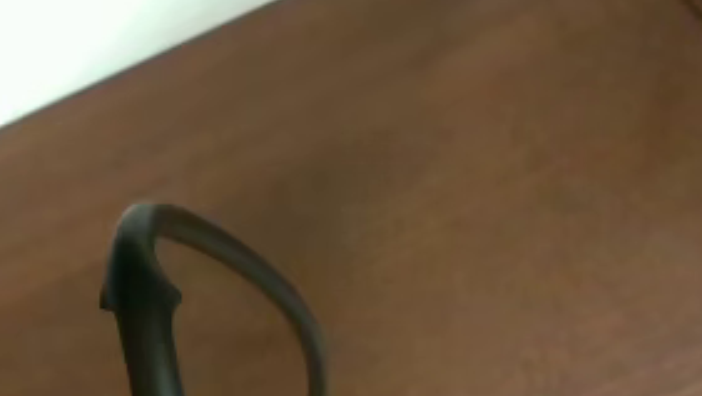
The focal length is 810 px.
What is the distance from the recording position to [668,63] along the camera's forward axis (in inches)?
26.61

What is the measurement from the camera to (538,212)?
0.614 meters

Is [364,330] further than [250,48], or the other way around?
[250,48]

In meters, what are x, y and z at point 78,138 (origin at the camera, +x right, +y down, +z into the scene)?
(-0.220, -0.049, 0.629)

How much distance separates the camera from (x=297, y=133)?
638 mm

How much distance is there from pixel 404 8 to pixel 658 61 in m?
0.194

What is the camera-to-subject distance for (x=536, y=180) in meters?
0.626

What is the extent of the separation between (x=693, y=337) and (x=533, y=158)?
161 millimetres

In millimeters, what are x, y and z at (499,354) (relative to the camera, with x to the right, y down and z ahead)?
(95, 106, 563)

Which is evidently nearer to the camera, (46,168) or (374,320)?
(374,320)

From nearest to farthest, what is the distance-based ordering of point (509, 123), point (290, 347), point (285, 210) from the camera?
1. point (290, 347)
2. point (285, 210)
3. point (509, 123)

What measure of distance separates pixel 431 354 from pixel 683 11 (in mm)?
346

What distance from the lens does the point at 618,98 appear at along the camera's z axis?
2.167 feet

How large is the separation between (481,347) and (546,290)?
62 millimetres

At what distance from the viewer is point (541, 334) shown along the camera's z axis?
57.1 centimetres

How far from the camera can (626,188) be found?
0.625 meters

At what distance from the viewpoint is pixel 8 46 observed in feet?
1.861

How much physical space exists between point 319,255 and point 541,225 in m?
0.156

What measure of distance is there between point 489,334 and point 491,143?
0.150 meters

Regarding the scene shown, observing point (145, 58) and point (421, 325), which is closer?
point (421, 325)

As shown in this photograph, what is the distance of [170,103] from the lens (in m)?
0.648

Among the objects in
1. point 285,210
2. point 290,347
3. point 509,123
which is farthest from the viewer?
point 509,123

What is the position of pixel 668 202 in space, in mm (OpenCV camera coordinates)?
(216, 5, 621)
